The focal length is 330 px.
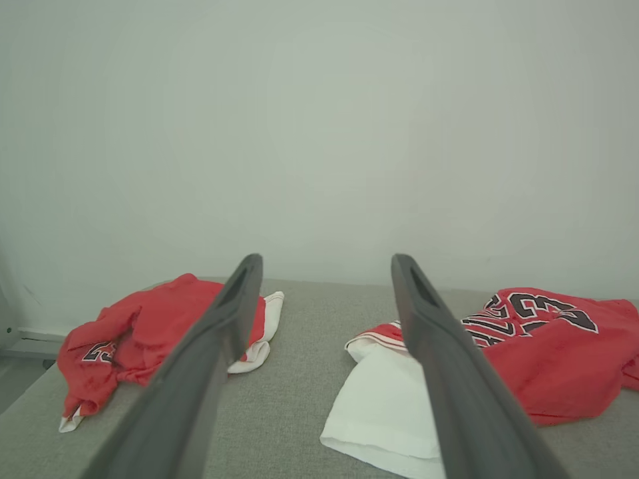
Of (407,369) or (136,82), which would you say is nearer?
(407,369)

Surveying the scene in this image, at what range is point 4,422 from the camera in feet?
0.931

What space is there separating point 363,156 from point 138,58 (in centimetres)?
43.3

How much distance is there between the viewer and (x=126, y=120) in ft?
1.924

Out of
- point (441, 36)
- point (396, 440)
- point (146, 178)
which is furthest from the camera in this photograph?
point (146, 178)

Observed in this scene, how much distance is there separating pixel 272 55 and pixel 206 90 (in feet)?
0.433

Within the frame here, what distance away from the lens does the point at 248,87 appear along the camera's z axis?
0.558 m

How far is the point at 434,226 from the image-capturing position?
629 mm

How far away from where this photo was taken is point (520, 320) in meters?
0.361

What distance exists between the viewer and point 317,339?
37.0cm

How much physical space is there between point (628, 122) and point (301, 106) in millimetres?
592

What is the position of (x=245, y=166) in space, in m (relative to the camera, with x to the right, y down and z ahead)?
(-0.139, -0.138, 0.607)

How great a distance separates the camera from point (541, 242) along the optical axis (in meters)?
0.632

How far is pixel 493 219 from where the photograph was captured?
619mm

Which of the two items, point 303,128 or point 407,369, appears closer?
point 407,369

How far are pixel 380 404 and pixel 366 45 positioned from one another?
1.741 feet

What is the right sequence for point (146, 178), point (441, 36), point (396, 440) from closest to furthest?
point (396, 440), point (441, 36), point (146, 178)

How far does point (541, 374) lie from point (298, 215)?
0.456 m

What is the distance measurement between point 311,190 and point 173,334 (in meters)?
0.375

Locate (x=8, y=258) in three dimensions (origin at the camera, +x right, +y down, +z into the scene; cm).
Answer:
(-70.1, 4.3, 70.5)

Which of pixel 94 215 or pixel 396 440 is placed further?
pixel 94 215

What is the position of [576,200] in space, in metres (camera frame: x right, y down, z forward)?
(0.491, -0.074, 0.600)

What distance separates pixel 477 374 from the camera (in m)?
0.062
